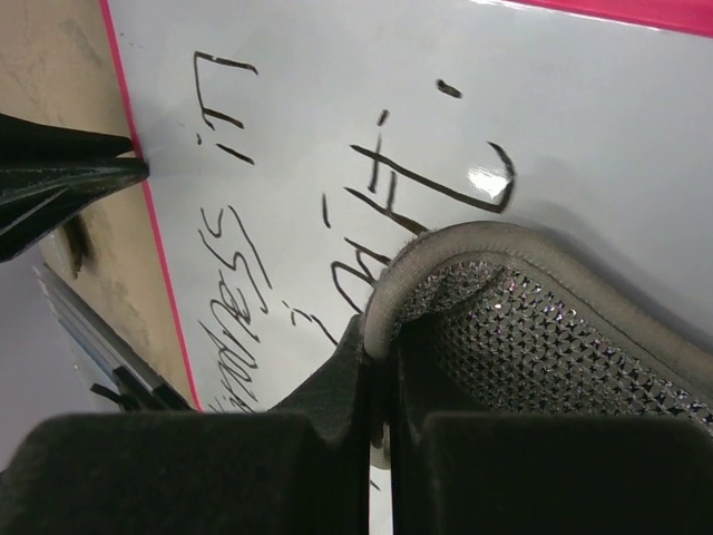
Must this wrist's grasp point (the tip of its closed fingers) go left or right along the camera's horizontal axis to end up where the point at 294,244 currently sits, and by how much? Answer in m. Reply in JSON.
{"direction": "left", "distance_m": 0.030}

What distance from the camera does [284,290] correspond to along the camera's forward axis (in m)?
0.198

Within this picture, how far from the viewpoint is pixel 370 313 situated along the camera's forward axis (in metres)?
0.111

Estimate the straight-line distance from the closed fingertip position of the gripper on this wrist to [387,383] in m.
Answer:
0.057

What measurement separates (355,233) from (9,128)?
0.150 m

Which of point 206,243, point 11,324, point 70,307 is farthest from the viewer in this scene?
point 11,324

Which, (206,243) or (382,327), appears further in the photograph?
(206,243)

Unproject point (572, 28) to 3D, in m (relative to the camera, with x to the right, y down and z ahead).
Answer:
(0.040, -0.045, 0.088)

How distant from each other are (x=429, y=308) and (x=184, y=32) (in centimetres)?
13.7

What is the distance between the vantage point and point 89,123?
28.5 cm

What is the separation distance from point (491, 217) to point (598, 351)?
39 millimetres

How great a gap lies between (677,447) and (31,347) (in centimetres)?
73.4

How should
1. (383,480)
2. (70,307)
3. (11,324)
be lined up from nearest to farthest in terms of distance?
(383,480) < (70,307) < (11,324)

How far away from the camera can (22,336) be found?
60.8 centimetres

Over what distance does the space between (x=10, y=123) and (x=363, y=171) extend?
0.507 feet

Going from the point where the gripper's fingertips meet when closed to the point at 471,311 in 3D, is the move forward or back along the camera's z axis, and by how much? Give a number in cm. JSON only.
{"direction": "back", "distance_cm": 3.5}

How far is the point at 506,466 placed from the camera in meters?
0.030

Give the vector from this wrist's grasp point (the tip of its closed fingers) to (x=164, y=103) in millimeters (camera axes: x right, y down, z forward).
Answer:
(-88, -97, 60)

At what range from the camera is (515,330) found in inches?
4.22

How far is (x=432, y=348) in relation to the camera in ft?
0.386

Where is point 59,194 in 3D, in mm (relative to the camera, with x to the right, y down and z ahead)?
(-129, -32, 219)

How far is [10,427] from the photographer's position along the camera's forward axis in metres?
0.639

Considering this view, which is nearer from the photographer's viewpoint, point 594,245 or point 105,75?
point 594,245

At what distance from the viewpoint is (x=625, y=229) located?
94 millimetres

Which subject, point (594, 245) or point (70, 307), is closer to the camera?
point (594, 245)

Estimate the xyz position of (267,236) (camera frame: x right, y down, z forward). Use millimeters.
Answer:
(-34, -12, 190)

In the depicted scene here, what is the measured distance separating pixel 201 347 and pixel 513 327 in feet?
0.766
